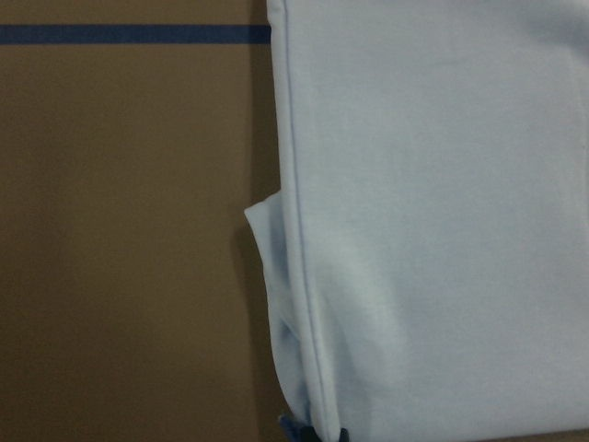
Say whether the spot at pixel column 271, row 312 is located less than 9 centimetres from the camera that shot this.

no

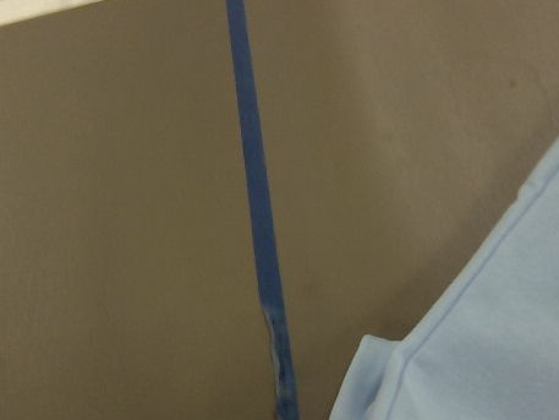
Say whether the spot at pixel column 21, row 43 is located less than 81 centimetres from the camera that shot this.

yes

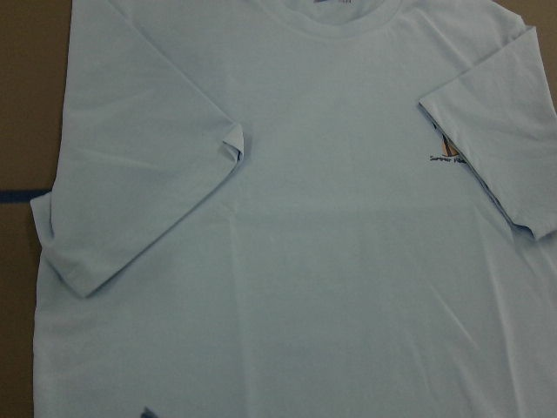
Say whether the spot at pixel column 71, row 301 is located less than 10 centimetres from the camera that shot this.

no

